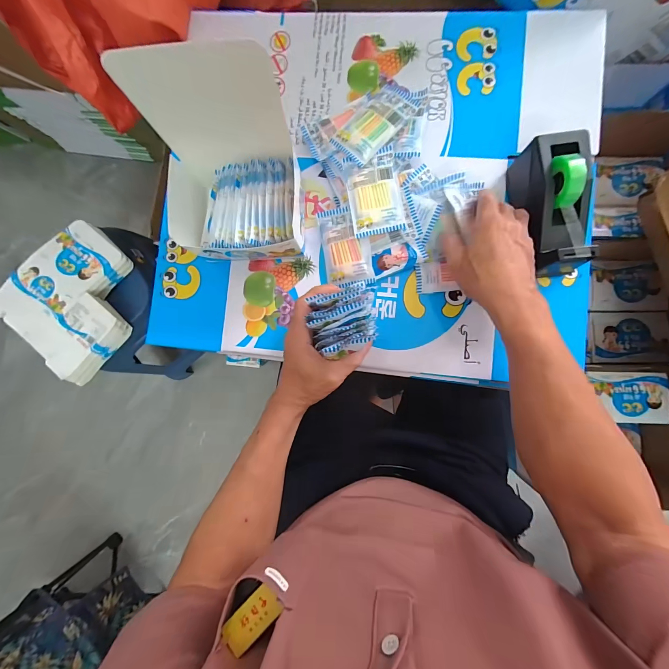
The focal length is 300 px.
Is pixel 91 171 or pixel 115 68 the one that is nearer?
pixel 115 68

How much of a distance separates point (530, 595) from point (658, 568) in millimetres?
88

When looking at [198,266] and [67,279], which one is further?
[67,279]

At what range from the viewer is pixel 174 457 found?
107.4cm

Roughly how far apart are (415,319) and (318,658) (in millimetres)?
331

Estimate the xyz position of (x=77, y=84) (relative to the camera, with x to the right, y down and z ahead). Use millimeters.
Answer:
(-426, -413, 492)

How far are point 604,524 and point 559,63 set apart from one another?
0.563 metres

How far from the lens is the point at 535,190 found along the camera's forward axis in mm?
345

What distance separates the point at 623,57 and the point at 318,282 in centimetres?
68.4

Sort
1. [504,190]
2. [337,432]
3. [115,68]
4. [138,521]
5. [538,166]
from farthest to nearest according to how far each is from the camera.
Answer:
1. [138,521]
2. [337,432]
3. [504,190]
4. [538,166]
5. [115,68]

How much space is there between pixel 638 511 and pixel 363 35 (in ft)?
2.087

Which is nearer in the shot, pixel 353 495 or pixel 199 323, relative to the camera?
pixel 353 495

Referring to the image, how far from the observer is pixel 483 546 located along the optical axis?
25.8cm

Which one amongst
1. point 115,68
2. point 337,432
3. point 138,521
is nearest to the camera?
point 115,68

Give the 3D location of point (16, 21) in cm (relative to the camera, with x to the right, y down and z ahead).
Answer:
(-55.0, -54.1, 51.4)

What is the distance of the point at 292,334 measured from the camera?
13.41 inches

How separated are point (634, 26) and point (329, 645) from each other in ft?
2.934

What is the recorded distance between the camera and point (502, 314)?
290 mm

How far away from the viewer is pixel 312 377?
33.6 centimetres

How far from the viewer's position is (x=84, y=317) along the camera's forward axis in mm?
619

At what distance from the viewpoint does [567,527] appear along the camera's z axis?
281 millimetres

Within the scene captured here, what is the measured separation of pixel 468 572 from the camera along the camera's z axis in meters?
0.234

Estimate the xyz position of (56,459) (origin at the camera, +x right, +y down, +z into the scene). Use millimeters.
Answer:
(-951, 427, 1018)
